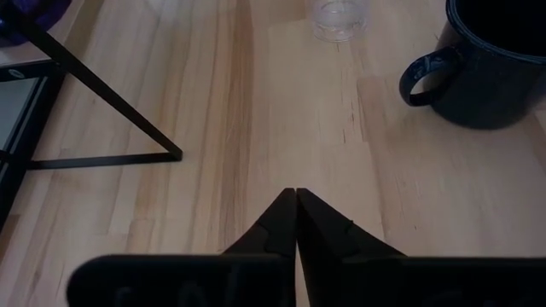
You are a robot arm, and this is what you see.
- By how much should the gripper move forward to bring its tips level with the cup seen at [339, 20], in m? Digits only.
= 0.259
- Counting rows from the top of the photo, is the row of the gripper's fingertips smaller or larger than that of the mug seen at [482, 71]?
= Larger
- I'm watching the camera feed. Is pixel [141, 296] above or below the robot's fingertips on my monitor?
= Below
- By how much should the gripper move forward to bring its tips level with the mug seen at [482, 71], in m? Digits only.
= 0.096
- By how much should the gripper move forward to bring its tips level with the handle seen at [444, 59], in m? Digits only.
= 0.111
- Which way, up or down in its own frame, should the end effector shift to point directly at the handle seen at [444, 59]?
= up
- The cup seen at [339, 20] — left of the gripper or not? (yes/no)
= No
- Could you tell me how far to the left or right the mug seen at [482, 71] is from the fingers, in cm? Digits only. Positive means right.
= 12.9
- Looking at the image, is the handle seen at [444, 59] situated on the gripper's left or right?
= right
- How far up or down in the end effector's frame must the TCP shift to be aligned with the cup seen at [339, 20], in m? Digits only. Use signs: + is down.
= -0.095
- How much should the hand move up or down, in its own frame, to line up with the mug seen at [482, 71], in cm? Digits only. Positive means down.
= -4.6
